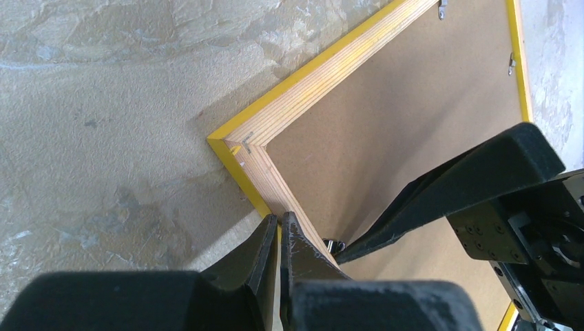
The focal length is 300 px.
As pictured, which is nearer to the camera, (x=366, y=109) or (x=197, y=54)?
(x=197, y=54)

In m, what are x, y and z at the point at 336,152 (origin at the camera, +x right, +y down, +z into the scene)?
(0.025, -0.010, 0.182)

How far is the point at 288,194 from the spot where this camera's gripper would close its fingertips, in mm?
13

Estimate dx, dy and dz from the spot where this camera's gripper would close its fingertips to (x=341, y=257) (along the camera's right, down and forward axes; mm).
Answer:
(35, 28, 29)

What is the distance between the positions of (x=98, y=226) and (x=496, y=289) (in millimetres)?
429

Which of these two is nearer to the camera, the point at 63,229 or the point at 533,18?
the point at 63,229

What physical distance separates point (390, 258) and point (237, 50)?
180mm

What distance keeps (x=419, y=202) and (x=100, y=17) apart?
16.0cm

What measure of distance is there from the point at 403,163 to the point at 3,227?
225mm

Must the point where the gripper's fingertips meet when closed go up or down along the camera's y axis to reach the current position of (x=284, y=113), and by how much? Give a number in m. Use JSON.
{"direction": "up", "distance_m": 0.052}

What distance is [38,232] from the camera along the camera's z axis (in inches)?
4.27

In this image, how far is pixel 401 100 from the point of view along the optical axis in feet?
0.71

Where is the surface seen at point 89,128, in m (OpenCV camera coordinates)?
(-0.081, -0.016, 0.114)

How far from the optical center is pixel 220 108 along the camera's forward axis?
0.14m

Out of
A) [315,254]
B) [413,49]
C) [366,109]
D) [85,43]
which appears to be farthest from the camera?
[413,49]

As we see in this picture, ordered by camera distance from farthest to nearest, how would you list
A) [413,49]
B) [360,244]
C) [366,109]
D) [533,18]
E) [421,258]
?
[533,18] > [421,258] > [413,49] > [366,109] > [360,244]

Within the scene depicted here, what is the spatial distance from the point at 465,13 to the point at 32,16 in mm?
303

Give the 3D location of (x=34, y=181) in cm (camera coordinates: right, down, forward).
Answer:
(-9.5, 0.5, 10.6)

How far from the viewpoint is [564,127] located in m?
0.51

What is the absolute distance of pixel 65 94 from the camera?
10.9cm

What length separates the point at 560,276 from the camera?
0.440 ft

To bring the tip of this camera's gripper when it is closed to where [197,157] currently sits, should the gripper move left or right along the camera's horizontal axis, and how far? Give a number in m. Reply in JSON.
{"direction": "left", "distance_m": 0.039}

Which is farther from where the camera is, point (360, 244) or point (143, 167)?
point (360, 244)

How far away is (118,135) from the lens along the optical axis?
12.0 cm

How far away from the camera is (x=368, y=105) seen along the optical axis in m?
0.20

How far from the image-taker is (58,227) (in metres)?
0.11

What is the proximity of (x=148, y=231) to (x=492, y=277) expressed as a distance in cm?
38.9
